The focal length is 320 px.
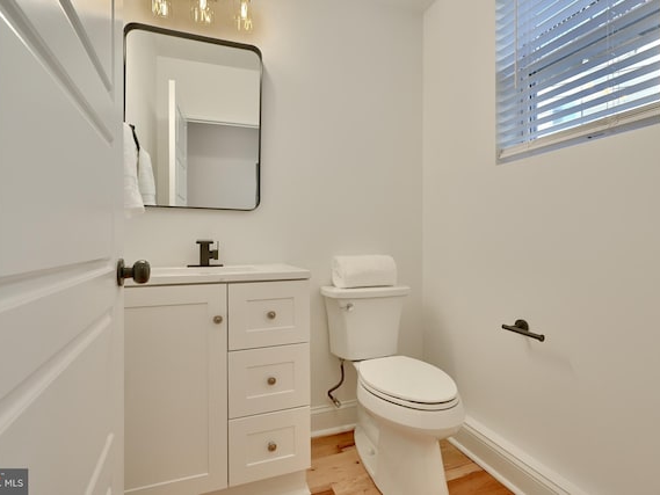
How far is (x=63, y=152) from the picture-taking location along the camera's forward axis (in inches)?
16.1

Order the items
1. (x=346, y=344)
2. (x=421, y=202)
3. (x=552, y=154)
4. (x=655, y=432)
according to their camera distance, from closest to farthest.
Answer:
(x=655, y=432) → (x=552, y=154) → (x=346, y=344) → (x=421, y=202)

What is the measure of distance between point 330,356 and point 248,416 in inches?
24.1

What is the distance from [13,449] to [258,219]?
1.34 meters

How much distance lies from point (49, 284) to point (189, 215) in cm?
116

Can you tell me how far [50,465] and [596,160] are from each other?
1.52 meters

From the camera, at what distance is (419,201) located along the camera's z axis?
1.94 m

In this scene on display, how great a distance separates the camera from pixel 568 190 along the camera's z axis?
1.18m

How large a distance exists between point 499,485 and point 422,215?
1.32 meters

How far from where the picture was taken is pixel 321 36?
1.70 m

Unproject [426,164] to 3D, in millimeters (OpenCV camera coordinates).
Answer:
(564, -491, 1920)

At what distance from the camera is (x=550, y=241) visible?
4.07 ft

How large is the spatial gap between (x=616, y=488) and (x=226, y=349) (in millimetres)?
1342

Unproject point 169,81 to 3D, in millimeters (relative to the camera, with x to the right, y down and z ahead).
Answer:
(-728, -752, 1437)

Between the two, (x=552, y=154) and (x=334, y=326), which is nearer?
(x=552, y=154)

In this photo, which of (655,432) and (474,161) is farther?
(474,161)

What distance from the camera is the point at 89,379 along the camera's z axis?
524 mm

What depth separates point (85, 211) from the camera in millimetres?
491

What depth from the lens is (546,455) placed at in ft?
4.07

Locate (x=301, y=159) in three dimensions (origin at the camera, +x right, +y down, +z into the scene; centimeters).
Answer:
(-15, -46, 167)

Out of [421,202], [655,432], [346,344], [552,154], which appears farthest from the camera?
[421,202]

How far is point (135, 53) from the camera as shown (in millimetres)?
1372

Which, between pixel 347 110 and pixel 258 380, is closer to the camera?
pixel 258 380
